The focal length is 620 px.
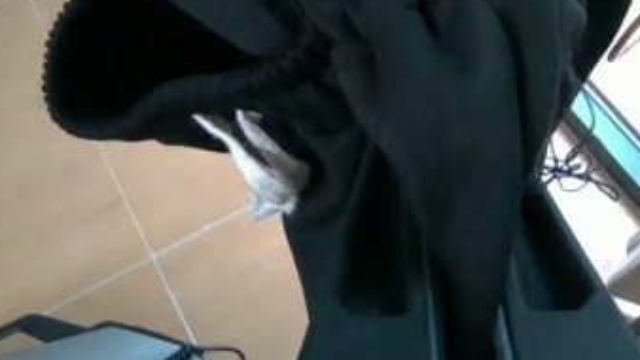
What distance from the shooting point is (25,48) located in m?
1.506

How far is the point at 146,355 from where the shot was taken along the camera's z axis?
972 mm

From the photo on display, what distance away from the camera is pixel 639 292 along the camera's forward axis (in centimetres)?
112.9

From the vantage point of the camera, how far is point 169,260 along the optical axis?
4.199 ft

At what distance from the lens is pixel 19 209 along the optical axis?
52.85 inches

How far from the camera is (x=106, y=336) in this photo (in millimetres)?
987

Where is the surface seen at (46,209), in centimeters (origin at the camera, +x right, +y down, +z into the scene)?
(-56.3, 5.8, 134.0)

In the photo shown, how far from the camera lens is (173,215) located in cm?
131.7

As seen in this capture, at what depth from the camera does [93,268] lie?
50.47 inches

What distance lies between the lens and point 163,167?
136.3 centimetres
